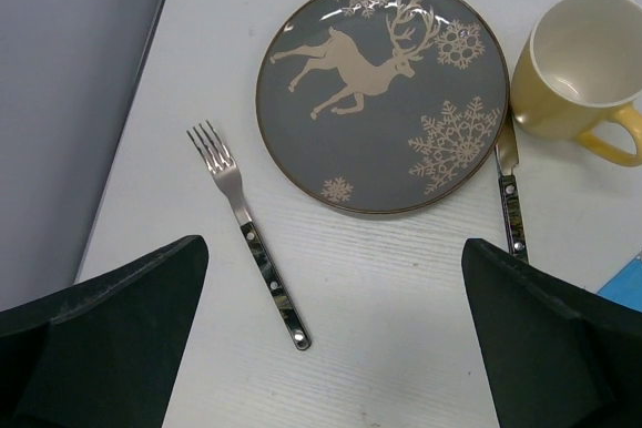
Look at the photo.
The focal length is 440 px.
Scanning the photo from top to bottom, do you reach the fork seen at column 251, row 241 after the yellow mug seen at column 587, row 73?
yes

Suppose an object were set at the exact midpoint of the fork seen at column 251, row 241 and the knife seen at column 509, row 201. Would it show up right of the fork seen at column 251, row 241 in the image?
yes

Would a leftward sideways sweep of the gripper, in the camera's view, be the direction that could clip the fork seen at column 251, row 241?
yes

Suppose the arm on whichever side of the frame is closer handles the knife seen at column 509, row 201. Is that the right-side arm?
yes

Which way should the gripper move sideways to back away from the yellow mug seen at column 587, row 73, left or right, from the camera's view?
left

